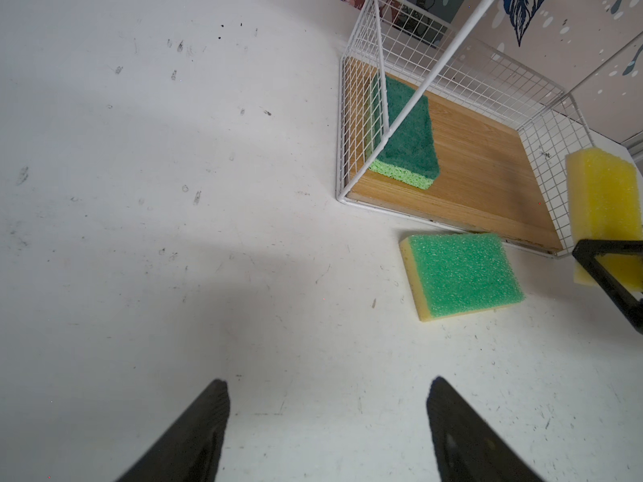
Q: If this photo were rotated 180 degrees, which side would the green sponge at pixel <458, 268> be on, left or right?
A: left
Q: Seen from the camera, does reaching the green sponge at pixel <458, 268> from its left put the hand between the yellow sponge at pixel <603, 191> and the green sponge at pixel <458, 268>?
A: no
